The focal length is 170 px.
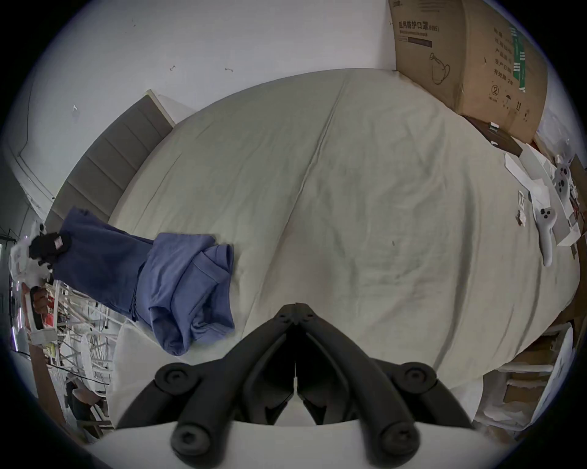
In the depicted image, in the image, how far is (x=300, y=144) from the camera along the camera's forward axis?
303 mm

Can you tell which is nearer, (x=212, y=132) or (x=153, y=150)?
(x=212, y=132)

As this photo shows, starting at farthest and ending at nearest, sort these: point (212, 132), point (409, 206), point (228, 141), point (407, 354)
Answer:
point (212, 132), point (228, 141), point (409, 206), point (407, 354)

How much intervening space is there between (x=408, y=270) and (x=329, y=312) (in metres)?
0.097

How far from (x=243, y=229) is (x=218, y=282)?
0.272ft

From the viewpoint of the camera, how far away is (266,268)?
0.204 metres

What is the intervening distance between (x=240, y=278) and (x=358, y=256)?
145 mm

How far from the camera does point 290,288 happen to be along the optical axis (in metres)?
0.186

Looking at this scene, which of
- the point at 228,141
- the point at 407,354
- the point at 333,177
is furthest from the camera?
the point at 228,141

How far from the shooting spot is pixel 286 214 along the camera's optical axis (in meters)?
0.233

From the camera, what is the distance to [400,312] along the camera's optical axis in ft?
0.474

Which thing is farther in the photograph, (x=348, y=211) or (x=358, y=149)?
(x=358, y=149)

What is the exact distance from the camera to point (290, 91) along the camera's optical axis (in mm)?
503

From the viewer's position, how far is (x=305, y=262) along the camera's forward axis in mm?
196

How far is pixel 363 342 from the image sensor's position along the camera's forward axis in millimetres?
141

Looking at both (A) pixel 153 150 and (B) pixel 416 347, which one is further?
(A) pixel 153 150

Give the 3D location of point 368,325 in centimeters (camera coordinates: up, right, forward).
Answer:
(-9.1, 7.6, 14.8)

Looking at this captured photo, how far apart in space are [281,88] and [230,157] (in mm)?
504

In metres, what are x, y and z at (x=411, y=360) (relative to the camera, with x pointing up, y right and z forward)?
(-0.127, 0.119, 0.117)

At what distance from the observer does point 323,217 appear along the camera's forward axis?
217 millimetres

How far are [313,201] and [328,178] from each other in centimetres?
4.8

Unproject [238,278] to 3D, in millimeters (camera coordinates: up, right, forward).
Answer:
(-56, -69, 208)

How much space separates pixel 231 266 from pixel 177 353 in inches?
6.00
